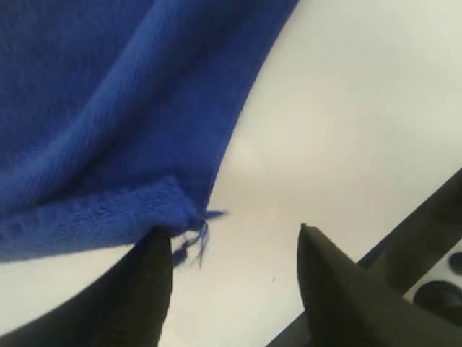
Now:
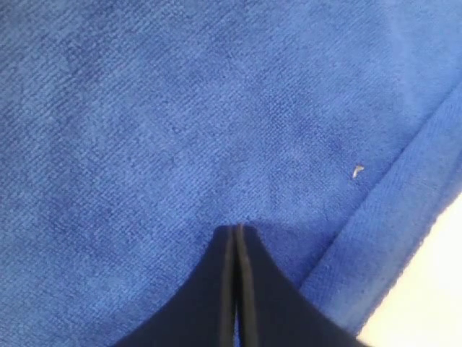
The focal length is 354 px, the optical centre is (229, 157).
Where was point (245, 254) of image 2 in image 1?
on the gripper
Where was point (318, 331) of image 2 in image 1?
on the gripper
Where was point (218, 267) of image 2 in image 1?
on the gripper
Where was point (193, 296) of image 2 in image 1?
on the gripper
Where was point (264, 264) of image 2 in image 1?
on the gripper
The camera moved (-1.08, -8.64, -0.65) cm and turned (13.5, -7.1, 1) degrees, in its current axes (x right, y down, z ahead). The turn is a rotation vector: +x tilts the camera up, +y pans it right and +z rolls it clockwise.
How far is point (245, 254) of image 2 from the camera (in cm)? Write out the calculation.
In image 1: it moves with the camera, so can't triangulate
Depth ≈ 9.4 cm
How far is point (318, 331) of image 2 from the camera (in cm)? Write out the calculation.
In image 1: it moves with the camera, so can't triangulate
Depth ≈ 6.3 cm
